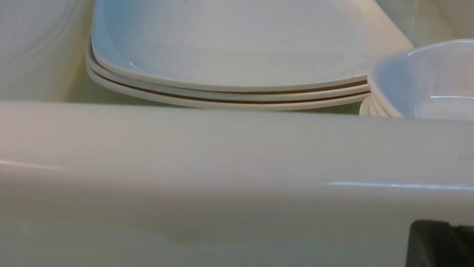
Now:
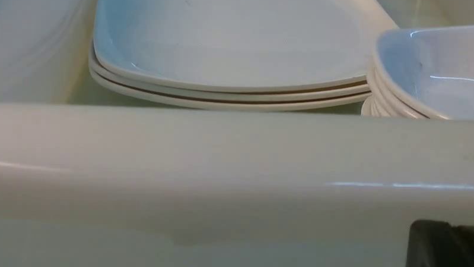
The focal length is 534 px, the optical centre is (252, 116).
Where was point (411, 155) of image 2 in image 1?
[411, 155]
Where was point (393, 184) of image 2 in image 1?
[394, 183]
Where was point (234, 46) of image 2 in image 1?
[232, 46]
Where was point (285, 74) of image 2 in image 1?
[283, 74]
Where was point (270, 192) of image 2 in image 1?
[269, 191]
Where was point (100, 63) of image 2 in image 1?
[98, 62]
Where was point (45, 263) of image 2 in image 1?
[42, 262]
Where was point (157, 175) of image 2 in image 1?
[156, 174]
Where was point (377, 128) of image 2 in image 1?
[377, 127]
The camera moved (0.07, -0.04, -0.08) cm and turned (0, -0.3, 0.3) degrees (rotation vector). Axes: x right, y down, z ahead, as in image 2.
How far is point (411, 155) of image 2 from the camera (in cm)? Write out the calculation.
Same point in image 1: (411, 155)
Lens distortion: small
Corrected for the turn = (411, 155) rotated by (0, 0.3, -0.3) degrees = (414, 154)
Disparity in x = 414 - 411 = 3 px, too small to triangulate
Estimated depth ≈ 12.7 cm
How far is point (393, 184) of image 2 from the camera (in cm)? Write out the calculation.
Same point in image 1: (394, 183)
Lens distortion: small
Corrected for the turn = (394, 183) rotated by (0, 0.3, -0.3) degrees = (397, 182)
Disparity in x = 397 - 393 = 4 px, too small to triangulate
Estimated depth ≈ 12.1 cm
